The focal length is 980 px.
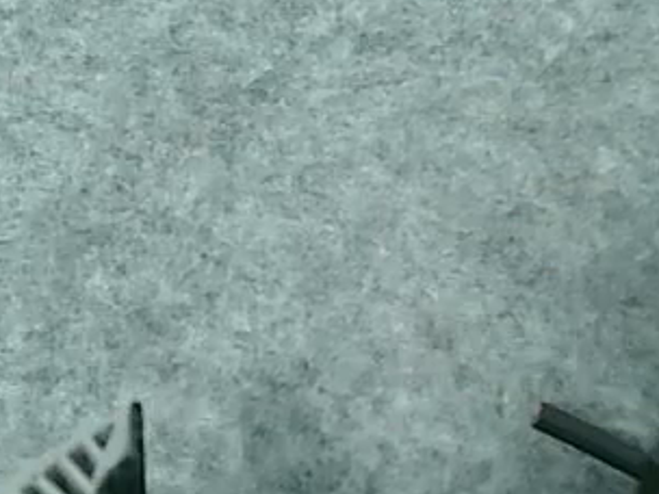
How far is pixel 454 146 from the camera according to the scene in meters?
0.201

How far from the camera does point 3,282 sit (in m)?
0.183

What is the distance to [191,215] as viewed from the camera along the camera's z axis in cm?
19.1

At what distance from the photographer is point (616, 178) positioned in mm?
199

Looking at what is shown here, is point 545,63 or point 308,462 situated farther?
point 545,63

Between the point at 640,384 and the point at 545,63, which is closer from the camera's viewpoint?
the point at 640,384

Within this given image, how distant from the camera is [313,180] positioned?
0.196 m

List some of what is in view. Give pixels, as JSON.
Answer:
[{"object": "black cable", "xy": [584, 436]}]

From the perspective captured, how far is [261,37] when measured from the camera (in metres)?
0.211

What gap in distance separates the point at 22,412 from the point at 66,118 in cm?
6.3

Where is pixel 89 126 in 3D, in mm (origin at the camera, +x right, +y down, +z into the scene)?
(-50, -25, 200)

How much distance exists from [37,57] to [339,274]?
0.082 m

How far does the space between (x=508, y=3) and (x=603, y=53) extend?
0.90 inches

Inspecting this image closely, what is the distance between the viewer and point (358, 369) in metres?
0.179

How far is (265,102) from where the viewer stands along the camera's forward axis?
0.668ft

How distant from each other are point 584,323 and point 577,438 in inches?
0.89

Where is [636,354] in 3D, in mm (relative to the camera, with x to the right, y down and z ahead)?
(55, 19, 182)
